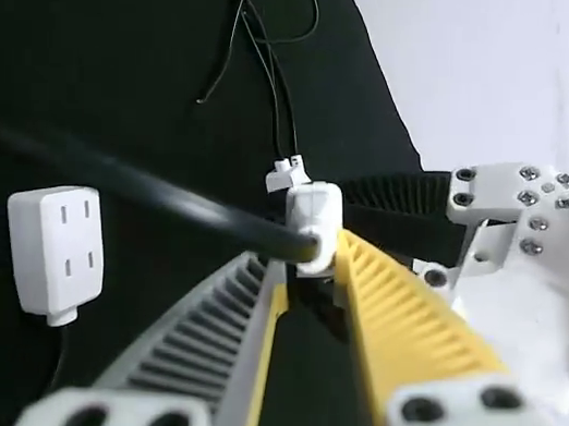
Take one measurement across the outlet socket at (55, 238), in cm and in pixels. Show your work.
Actual span: about 5.7 cm
Edge pixels: (52, 188), (62, 325)
Apparent span = sqrt((62 - 52)^2 + (325 - 188)^2) = 137 px
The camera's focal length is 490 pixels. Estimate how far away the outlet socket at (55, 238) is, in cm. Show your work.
Distance from the camera = focal length * actual span / apparent span = 490 * 5.7 / 137 = 20.4 cm
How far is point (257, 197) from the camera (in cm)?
35.0
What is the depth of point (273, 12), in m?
0.366
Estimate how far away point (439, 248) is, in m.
0.151
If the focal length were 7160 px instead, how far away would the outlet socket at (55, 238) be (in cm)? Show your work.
Distance from the camera = focal length * actual span / apparent span = 7160 * 5.7 / 137 = 297.9 cm
